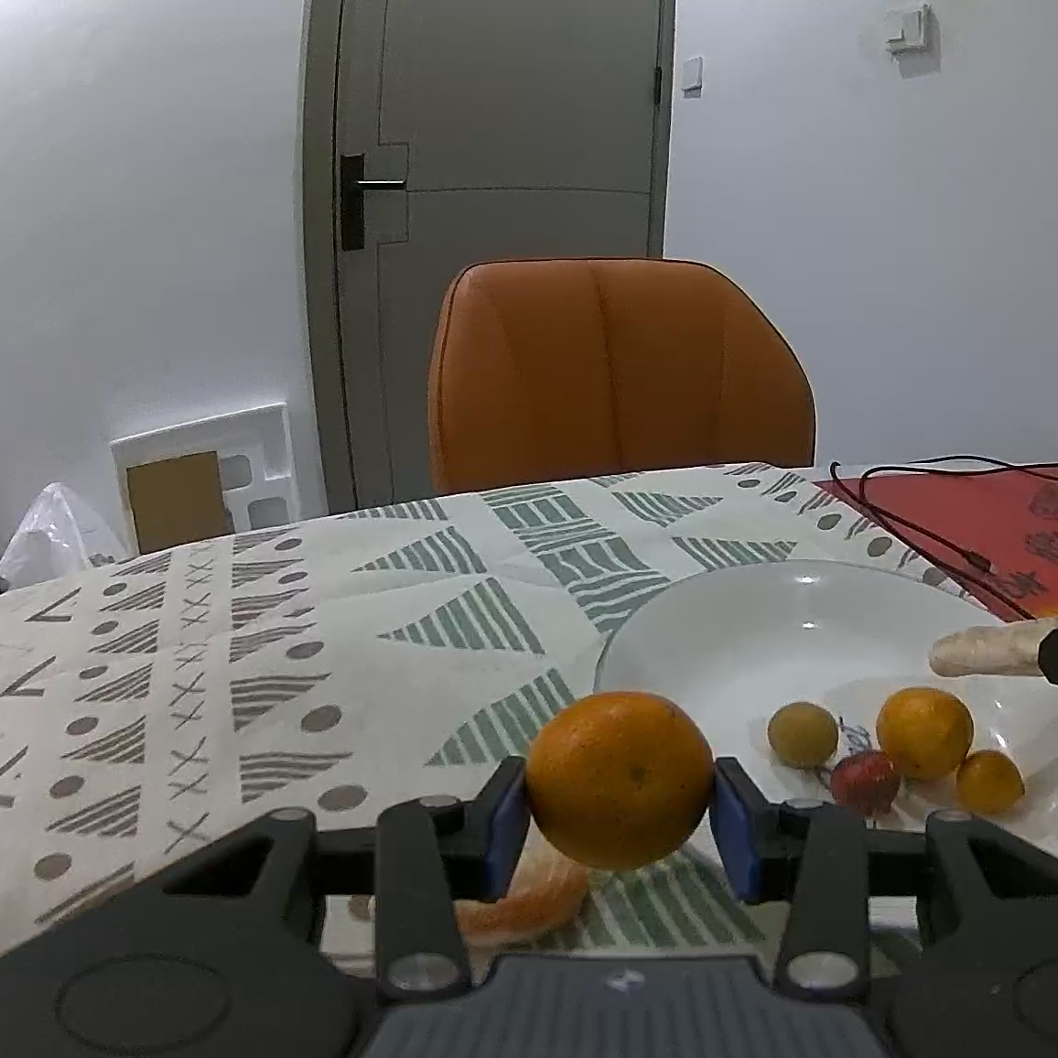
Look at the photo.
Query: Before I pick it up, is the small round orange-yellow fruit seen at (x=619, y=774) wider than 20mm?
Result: yes
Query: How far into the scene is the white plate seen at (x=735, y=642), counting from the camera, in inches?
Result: 11.8in
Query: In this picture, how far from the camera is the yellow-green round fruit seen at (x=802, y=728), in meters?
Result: 0.245m
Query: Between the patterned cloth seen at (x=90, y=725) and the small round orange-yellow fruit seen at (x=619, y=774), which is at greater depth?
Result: the patterned cloth
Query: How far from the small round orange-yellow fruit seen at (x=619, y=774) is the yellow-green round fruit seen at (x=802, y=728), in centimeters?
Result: 13.1cm
